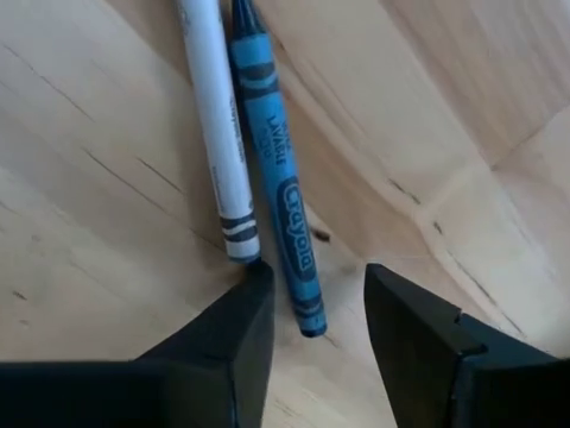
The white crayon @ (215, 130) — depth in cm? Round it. Roughly 8 cm.
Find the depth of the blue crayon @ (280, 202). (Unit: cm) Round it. The camera is 9 cm from the blue crayon @ (280, 202).
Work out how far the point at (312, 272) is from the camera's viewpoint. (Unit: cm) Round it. The depth is 10 cm.
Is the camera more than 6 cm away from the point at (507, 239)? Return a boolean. true
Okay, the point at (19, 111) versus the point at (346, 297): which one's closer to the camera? Should be the point at (19, 111).
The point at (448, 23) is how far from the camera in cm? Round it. Roughly 9 cm.
